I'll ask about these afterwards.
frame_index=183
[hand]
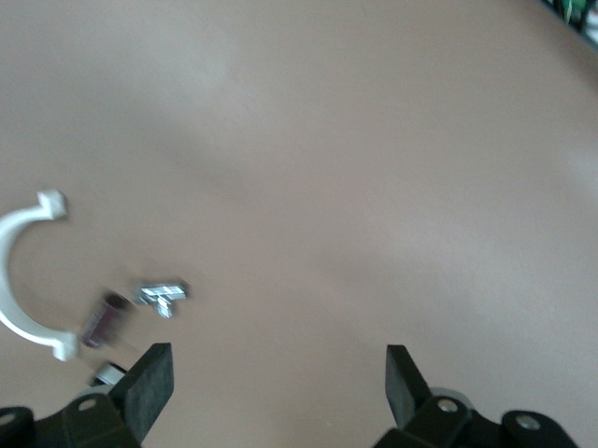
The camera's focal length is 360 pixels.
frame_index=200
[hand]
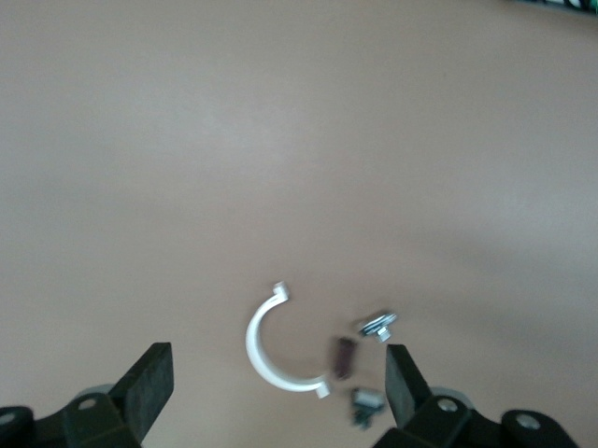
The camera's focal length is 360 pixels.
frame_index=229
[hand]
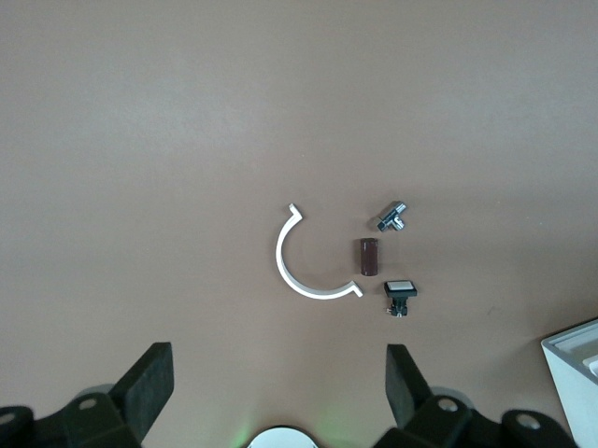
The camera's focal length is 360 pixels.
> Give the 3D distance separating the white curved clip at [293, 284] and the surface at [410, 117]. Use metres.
0.340
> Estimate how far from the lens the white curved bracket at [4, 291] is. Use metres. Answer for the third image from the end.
0.437
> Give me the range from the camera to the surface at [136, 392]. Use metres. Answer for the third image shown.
0.120
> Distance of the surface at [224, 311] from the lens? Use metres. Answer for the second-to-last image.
0.613
